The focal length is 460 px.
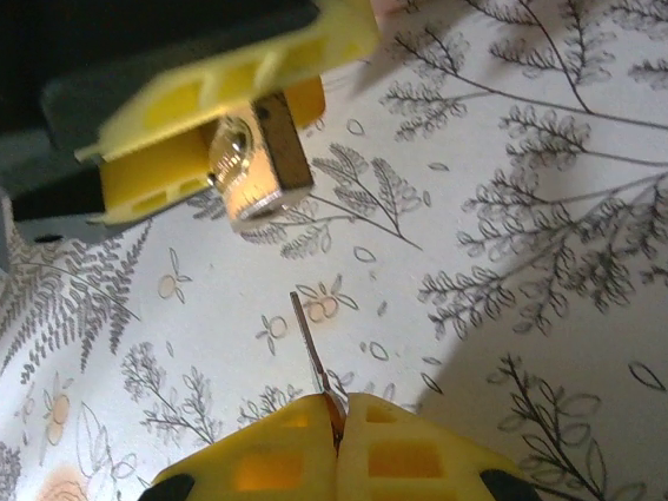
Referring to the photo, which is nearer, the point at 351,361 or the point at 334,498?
the point at 334,498

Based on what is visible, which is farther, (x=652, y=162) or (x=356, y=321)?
(x=356, y=321)

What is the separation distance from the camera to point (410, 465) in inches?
2.86

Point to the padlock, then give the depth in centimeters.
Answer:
[258,160], 8.5 centimeters

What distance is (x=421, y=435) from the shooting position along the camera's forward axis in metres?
0.07

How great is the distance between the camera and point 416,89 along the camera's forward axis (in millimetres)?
118

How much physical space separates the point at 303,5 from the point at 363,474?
0.07m

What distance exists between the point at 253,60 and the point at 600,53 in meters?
0.07

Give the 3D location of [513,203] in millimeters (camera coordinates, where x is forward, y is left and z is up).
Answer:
(96, -37, 10)

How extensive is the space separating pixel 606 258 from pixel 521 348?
23mm

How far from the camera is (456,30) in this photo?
0.12 m

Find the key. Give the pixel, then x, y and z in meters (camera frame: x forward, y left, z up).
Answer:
[312,360], at (0.113, 0.005, -0.027)

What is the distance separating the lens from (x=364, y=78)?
0.425 feet

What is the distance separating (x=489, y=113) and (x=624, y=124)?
0.090ft

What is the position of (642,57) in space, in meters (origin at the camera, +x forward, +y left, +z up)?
(0.090, -0.061, 0.038)

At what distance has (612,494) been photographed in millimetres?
74

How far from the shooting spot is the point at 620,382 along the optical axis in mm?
78

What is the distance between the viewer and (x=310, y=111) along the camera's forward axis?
11.0 centimetres

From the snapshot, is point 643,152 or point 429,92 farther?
point 429,92

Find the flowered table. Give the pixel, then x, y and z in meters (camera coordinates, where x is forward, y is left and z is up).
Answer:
(538,200), at (0.094, -0.042, 0.010)
